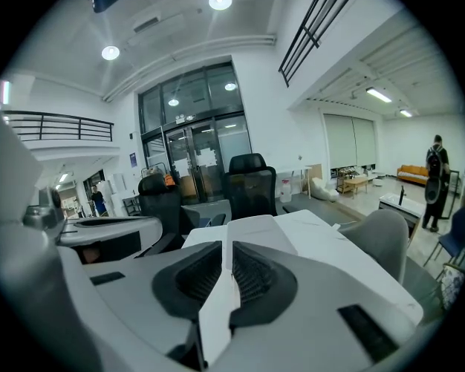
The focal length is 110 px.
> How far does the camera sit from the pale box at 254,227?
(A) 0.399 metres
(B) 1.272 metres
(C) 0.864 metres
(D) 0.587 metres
(A) 0.399 metres
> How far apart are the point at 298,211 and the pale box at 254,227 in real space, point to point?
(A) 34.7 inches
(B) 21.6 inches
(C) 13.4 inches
(C) 13.4 inches
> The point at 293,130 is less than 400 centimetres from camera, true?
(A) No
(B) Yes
(B) Yes
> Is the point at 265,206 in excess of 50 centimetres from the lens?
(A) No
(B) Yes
(B) Yes
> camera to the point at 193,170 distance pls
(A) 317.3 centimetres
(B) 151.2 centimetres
(A) 317.3 centimetres
